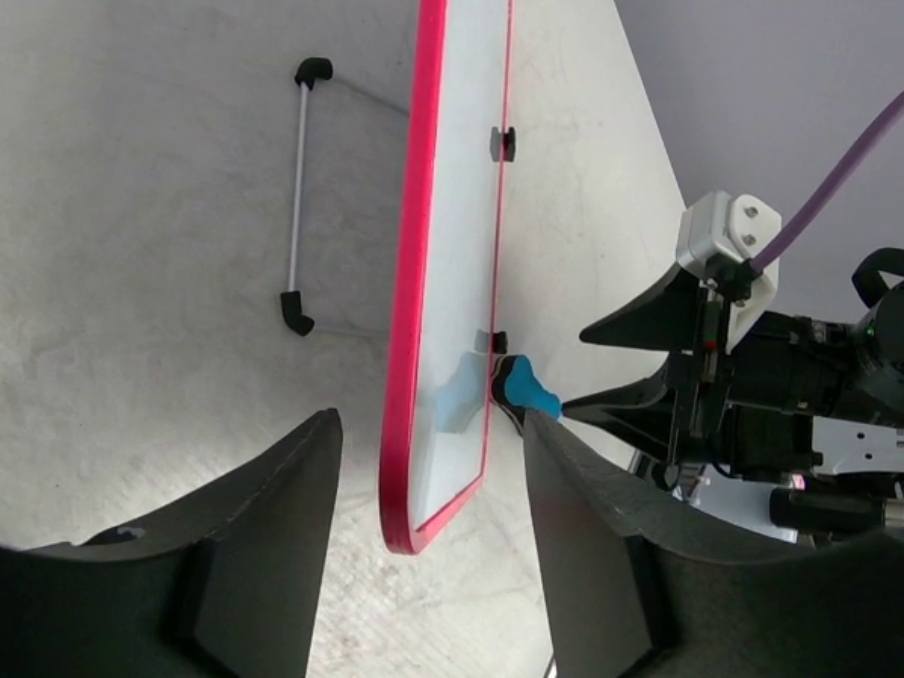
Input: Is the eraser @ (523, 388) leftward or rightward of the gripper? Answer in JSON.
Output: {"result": "right"}
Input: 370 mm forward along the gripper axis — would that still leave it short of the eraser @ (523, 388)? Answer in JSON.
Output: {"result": false}
